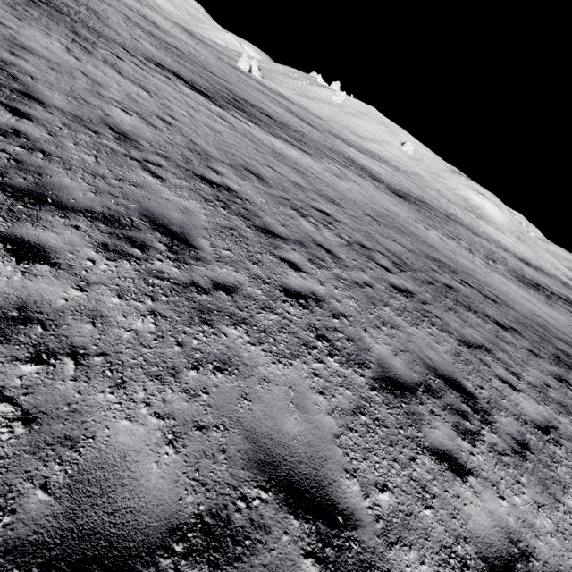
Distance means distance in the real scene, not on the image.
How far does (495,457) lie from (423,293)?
505cm

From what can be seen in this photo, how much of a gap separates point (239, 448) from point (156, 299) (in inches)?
77.6

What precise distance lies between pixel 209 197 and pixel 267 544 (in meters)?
6.14

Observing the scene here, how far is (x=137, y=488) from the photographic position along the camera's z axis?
2078 mm

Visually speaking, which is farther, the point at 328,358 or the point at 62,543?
the point at 328,358

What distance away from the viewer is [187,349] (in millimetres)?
3203

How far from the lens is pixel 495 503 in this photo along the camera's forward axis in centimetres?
366

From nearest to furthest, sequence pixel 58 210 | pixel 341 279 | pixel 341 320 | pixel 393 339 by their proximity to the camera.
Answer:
1. pixel 58 210
2. pixel 341 320
3. pixel 393 339
4. pixel 341 279

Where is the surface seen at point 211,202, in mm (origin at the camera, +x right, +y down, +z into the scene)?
(-1676, -1876, 6422)

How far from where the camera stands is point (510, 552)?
3209 mm

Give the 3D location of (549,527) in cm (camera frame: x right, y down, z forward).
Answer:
(349, 320, 379)

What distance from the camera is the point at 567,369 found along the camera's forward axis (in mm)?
9969

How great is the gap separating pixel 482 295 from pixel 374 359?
10330 mm

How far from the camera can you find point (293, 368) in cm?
376

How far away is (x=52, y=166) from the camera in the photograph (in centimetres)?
455

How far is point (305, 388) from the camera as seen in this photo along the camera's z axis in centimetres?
360

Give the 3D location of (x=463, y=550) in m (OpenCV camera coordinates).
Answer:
(1.83, 2.73, 2.95)

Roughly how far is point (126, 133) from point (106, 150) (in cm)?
156

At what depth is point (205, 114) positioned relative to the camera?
13352mm

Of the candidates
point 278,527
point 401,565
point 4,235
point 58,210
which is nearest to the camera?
point 278,527

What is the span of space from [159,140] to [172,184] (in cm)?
265

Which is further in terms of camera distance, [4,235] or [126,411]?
[4,235]
